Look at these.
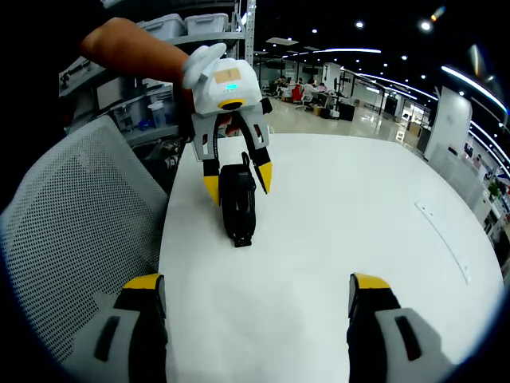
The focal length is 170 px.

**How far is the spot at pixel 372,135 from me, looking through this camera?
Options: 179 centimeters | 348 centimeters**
348 centimeters

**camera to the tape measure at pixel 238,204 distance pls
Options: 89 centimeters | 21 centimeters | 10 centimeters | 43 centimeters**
21 centimeters

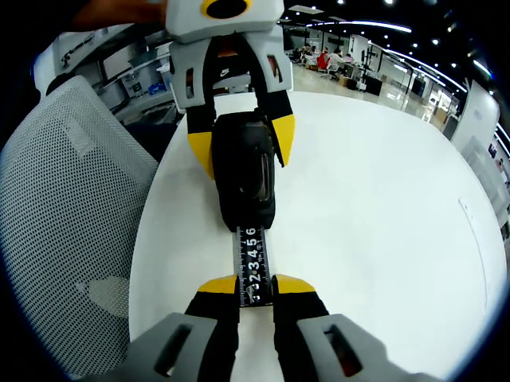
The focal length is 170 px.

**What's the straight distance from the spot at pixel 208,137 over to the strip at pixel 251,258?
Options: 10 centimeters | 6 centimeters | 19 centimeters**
10 centimeters

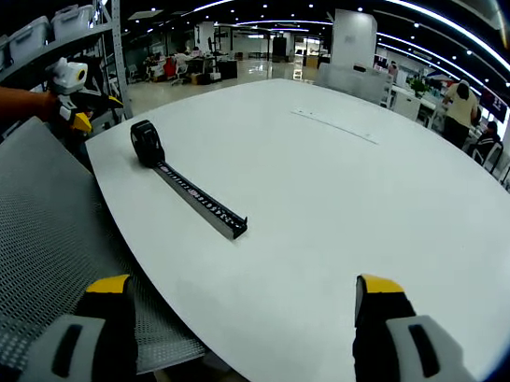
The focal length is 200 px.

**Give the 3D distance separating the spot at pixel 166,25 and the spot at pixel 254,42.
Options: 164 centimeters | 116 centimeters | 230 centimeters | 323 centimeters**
323 centimeters

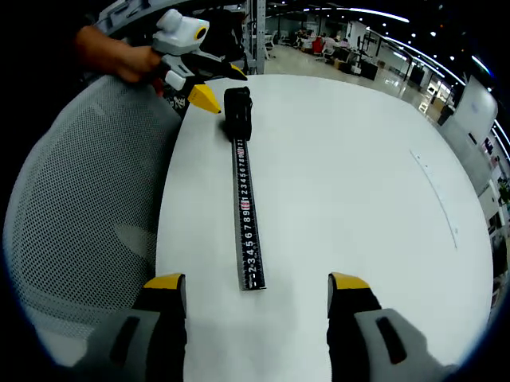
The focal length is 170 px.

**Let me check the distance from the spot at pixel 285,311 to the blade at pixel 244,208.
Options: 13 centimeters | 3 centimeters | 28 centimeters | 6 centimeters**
13 centimeters

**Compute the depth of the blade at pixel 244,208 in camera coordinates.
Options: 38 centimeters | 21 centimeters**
21 centimeters

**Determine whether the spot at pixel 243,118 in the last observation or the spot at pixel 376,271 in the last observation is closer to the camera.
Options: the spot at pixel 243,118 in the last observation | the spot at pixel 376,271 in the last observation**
the spot at pixel 376,271 in the last observation

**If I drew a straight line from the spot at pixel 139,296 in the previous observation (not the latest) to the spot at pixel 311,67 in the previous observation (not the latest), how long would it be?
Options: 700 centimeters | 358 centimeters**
700 centimeters

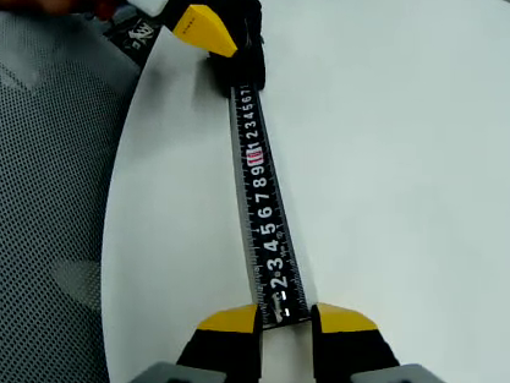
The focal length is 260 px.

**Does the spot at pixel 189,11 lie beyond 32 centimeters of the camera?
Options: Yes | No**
No

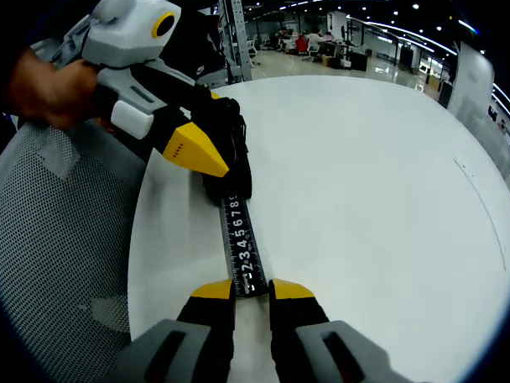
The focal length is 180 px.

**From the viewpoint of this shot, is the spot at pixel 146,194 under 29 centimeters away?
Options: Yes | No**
Yes

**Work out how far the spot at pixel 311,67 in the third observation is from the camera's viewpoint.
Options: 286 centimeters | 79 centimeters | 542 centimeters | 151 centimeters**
542 centimeters

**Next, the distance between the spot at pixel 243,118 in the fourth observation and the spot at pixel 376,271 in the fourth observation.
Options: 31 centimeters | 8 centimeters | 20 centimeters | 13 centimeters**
31 centimeters

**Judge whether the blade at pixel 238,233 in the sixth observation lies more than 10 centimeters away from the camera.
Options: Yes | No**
Yes

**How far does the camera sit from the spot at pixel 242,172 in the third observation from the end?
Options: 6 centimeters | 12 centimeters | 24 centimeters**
24 centimeters

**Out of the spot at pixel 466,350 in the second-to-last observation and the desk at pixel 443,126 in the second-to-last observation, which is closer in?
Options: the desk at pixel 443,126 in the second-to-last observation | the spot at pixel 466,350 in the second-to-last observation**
the spot at pixel 466,350 in the second-to-last observation

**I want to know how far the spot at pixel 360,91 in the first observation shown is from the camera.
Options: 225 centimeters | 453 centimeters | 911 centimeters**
453 centimeters

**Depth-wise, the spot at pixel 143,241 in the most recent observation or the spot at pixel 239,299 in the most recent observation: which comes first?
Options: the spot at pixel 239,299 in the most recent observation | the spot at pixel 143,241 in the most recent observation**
the spot at pixel 239,299 in the most recent observation

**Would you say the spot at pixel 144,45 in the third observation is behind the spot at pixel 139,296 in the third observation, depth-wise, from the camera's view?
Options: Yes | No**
Yes

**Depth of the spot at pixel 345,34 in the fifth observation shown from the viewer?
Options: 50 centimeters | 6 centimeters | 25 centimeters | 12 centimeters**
25 centimeters

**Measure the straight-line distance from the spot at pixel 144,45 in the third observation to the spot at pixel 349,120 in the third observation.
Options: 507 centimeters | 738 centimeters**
738 centimeters

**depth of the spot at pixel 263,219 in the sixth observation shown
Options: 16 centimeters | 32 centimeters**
16 centimeters

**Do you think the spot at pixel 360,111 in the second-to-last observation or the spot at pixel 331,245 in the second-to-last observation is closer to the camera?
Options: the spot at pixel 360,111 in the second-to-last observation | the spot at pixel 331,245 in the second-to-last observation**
the spot at pixel 331,245 in the second-to-last observation

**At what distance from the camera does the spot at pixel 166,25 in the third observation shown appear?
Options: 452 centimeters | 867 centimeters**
452 centimeters

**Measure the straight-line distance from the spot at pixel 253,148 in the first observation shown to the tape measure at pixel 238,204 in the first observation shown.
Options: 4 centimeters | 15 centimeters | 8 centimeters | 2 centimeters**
8 centimeters

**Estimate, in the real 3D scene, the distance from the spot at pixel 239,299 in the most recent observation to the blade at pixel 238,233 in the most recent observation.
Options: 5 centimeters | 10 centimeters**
5 centimeters

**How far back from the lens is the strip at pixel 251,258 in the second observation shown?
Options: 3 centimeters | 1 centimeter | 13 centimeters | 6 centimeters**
13 centimeters

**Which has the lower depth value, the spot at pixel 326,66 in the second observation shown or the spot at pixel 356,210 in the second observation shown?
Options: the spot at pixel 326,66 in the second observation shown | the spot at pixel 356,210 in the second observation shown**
the spot at pixel 356,210 in the second observation shown

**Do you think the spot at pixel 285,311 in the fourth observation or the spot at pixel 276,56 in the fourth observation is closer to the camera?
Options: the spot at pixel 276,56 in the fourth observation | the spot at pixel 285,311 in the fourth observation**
the spot at pixel 285,311 in the fourth observation

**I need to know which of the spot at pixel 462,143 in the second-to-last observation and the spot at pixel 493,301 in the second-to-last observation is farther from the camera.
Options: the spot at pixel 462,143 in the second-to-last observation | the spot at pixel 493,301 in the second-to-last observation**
the spot at pixel 462,143 in the second-to-last observation

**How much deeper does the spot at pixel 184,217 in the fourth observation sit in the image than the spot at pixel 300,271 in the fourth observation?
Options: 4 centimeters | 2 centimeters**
4 centimeters

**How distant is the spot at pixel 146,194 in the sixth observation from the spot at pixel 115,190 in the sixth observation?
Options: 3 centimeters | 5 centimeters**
5 centimeters

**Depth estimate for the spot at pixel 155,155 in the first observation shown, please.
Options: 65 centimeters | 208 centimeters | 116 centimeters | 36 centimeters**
116 centimeters

